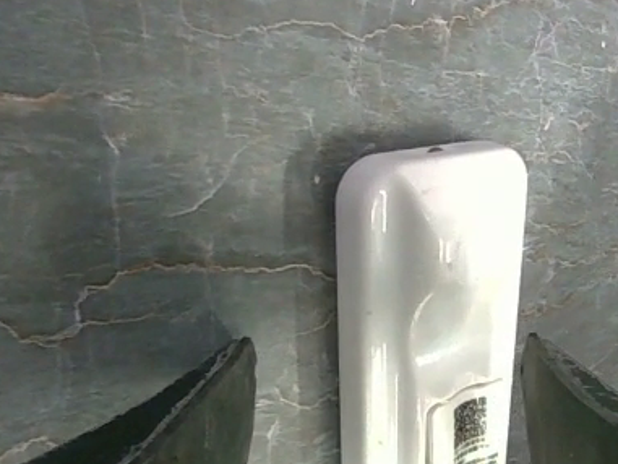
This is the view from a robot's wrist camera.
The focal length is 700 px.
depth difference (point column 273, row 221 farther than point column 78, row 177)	2.1 cm.
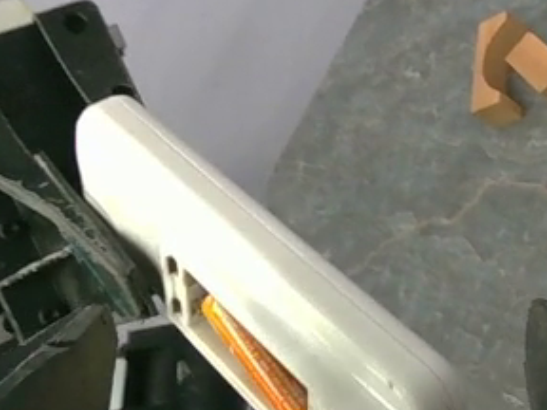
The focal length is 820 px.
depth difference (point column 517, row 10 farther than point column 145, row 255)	38.1 cm.
